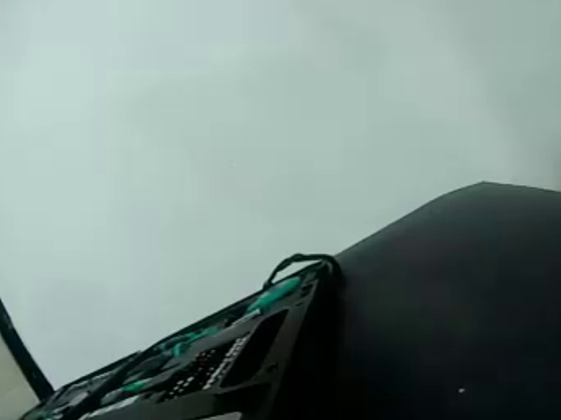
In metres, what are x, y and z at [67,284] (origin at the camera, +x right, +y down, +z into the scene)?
(-0.524, 0.166, 0.719)

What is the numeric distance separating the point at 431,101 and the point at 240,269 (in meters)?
0.44

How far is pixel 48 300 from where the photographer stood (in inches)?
29.40

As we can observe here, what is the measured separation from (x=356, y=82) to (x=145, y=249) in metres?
0.50

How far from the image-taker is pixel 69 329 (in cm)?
74.4

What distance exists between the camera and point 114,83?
2.042ft

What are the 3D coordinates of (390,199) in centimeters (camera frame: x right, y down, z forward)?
(17.8, -2.2, 54.0)

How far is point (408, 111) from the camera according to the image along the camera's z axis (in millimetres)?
514

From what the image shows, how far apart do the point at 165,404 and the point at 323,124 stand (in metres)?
0.47

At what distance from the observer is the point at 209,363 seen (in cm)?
21.8

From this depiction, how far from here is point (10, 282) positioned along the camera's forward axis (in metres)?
0.78

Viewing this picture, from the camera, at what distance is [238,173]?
1.940 feet

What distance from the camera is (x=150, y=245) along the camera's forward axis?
64.9 centimetres

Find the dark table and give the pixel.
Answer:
(530,360)

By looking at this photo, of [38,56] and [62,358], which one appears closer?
[38,56]

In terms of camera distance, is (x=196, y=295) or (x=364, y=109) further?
(x=196, y=295)

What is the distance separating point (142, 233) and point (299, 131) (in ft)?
1.19

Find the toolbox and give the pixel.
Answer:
(154,376)

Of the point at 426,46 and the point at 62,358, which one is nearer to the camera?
the point at 426,46
